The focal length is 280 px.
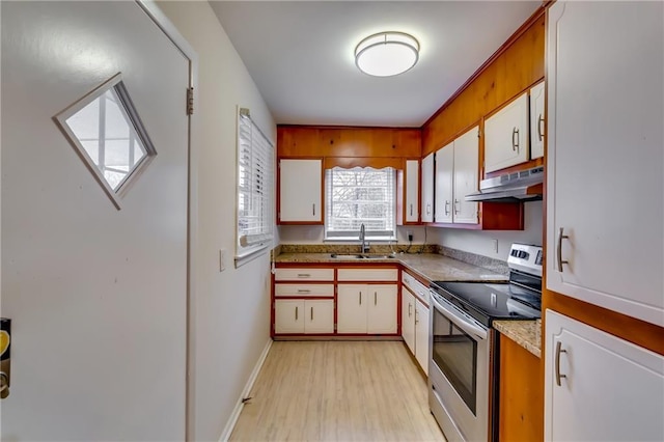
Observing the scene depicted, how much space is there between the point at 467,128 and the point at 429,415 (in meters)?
2.20

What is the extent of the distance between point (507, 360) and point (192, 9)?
2.12 meters

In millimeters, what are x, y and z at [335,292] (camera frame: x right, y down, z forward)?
(40, 786, 3055)

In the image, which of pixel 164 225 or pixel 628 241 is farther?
pixel 164 225

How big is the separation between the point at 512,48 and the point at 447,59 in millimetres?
385

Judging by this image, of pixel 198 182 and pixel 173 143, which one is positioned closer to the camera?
pixel 173 143

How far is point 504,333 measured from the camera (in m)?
1.22

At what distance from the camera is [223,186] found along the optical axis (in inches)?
64.9

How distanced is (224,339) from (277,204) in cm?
191

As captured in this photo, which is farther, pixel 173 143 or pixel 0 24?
pixel 173 143

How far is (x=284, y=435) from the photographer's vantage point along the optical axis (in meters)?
1.73

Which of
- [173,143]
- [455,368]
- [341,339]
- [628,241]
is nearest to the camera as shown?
[628,241]

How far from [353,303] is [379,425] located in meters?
1.31

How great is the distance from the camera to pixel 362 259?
3.08 metres

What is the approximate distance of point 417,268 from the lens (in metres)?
2.52

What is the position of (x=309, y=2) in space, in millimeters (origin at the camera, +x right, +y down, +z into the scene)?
(-116, -1139, 1440)

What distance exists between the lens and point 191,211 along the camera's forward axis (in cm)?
120

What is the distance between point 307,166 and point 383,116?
1.04 m

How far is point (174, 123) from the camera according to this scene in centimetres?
108

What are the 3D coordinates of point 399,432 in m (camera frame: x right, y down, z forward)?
(0.43, 1.34, 1.76)

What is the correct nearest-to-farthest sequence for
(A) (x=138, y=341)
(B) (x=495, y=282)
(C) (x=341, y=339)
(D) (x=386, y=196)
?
(A) (x=138, y=341) < (B) (x=495, y=282) < (C) (x=341, y=339) < (D) (x=386, y=196)

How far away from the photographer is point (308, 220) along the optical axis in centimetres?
338

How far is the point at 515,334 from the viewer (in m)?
1.15
